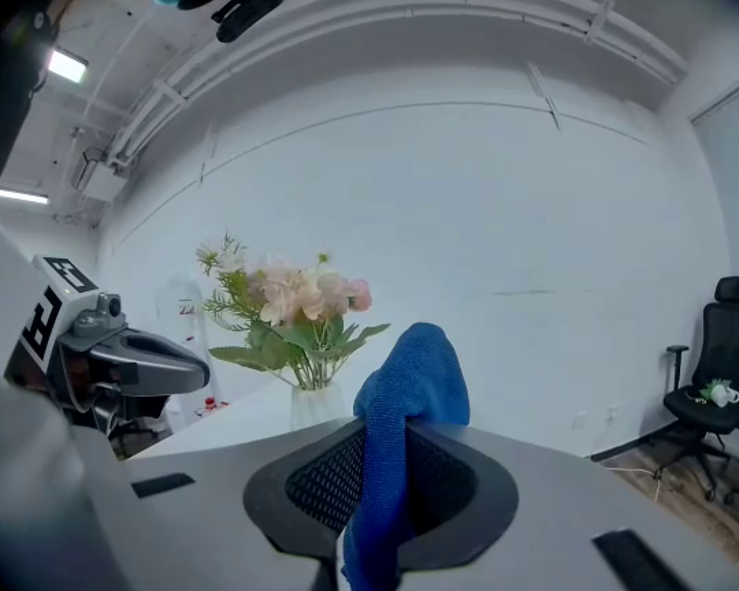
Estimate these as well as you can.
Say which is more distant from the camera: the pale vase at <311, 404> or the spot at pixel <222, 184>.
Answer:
The spot at pixel <222, 184>
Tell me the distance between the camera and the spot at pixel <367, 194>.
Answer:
1.001 metres
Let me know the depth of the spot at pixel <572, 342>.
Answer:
0.702 metres
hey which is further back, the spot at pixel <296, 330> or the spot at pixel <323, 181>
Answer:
The spot at pixel <323, 181>
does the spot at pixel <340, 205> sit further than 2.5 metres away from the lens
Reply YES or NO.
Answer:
NO
